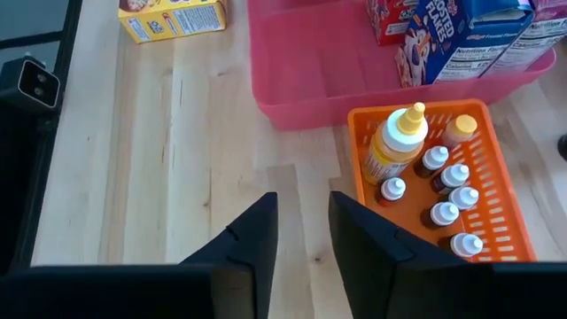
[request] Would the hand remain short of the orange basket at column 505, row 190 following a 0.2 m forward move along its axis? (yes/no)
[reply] no
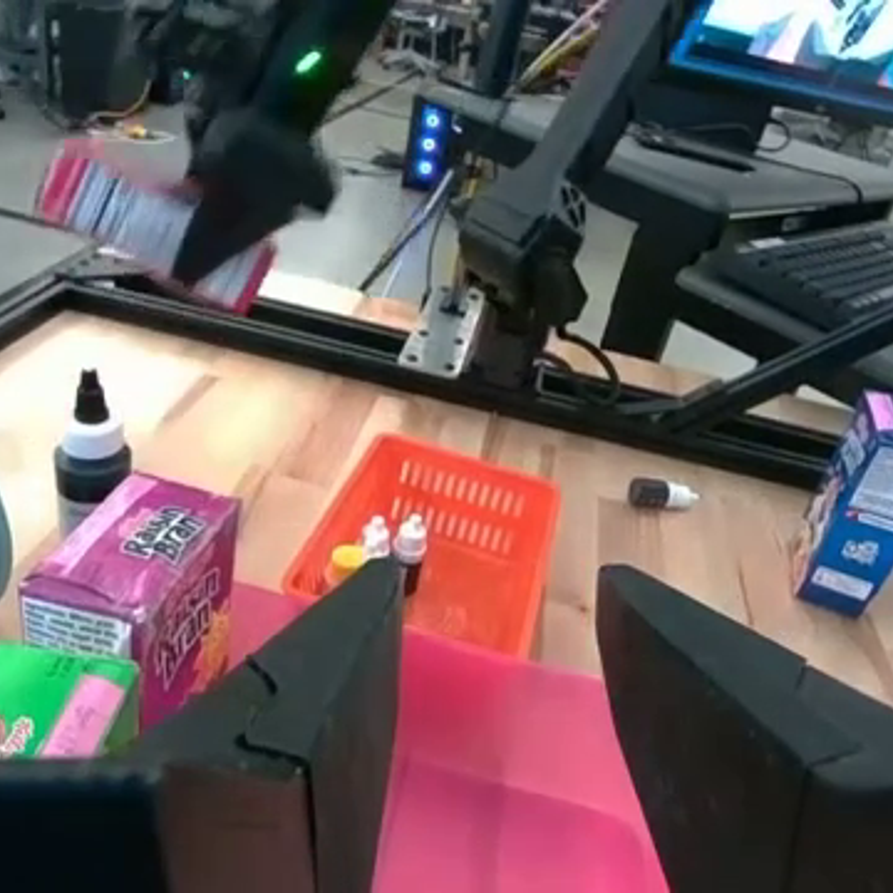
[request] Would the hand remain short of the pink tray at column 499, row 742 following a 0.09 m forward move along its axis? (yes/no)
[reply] yes
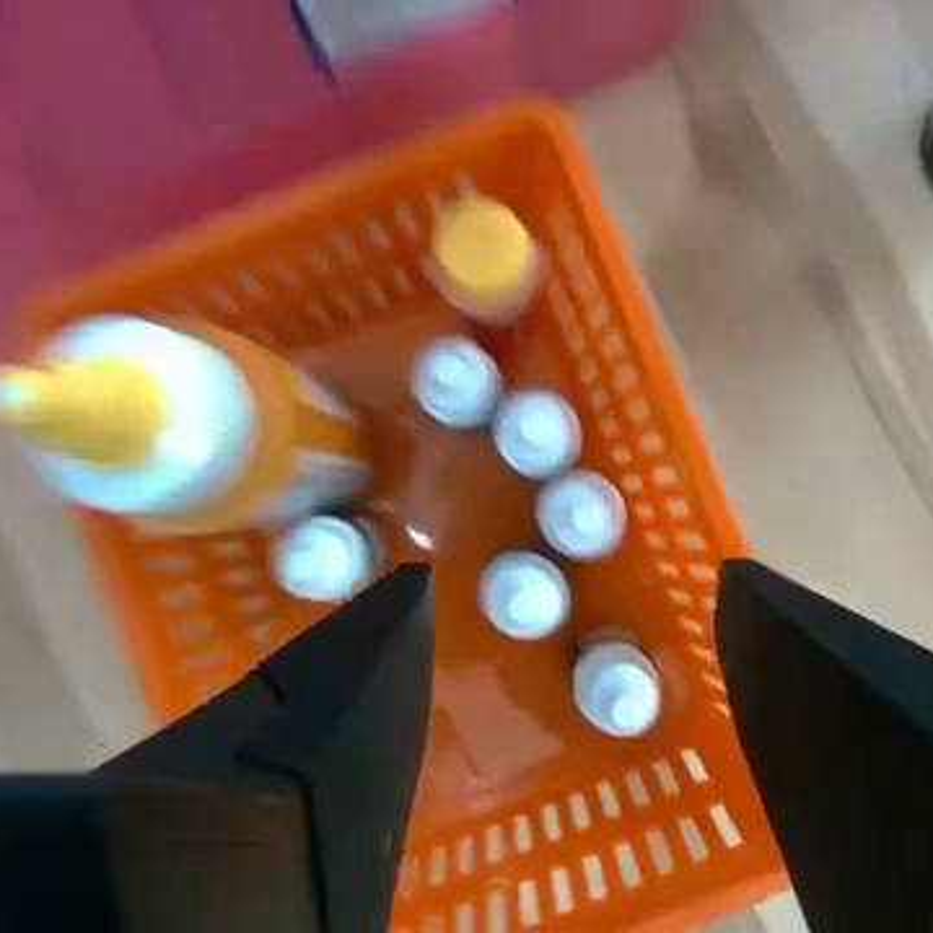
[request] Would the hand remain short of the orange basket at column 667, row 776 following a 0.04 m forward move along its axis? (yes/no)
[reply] yes
